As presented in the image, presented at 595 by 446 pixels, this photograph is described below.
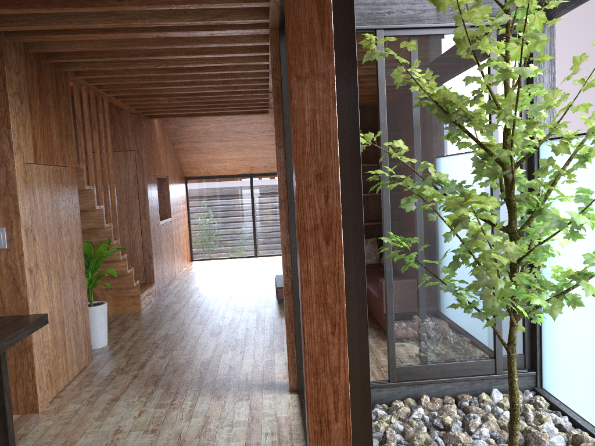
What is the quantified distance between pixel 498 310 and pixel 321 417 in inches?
58.5

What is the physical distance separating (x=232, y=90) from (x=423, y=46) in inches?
94.5

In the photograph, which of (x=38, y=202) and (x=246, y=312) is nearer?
(x=38, y=202)

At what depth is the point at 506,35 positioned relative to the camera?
225cm

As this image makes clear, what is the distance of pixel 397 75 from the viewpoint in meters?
2.34

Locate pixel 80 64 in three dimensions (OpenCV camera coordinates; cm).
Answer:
(-171, -123, 390)

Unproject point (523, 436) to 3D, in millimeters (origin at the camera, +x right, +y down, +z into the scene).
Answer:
(1231, 1196, 2918)

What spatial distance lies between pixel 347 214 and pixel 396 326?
7.62ft

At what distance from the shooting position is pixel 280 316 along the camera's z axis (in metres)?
5.26

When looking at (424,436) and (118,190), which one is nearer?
(424,436)

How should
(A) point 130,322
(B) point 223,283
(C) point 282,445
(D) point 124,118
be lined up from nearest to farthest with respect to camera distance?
(C) point 282,445, (A) point 130,322, (D) point 124,118, (B) point 223,283

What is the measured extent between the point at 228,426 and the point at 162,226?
4687mm

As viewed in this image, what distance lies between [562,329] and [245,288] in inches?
169

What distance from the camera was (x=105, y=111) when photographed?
510 centimetres

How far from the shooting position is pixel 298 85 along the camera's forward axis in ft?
3.71

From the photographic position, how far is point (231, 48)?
3701 mm

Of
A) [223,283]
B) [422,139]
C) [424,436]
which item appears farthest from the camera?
[223,283]

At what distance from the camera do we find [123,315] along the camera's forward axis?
5.66 meters

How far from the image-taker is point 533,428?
9.73ft

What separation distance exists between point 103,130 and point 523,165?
12.3 feet

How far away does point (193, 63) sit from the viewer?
3960 millimetres

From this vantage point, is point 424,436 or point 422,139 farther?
point 422,139

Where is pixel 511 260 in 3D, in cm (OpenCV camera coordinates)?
(81, 14, 203)
